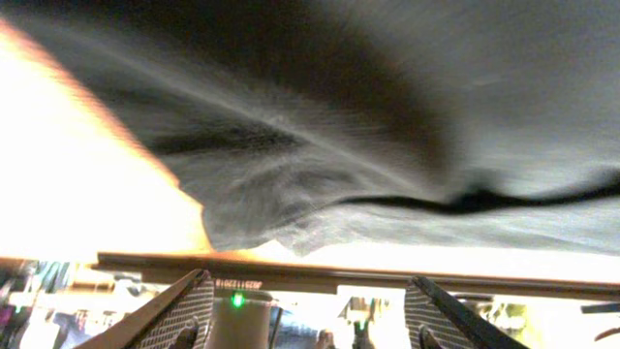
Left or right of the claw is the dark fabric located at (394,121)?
right
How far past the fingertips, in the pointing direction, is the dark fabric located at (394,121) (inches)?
1
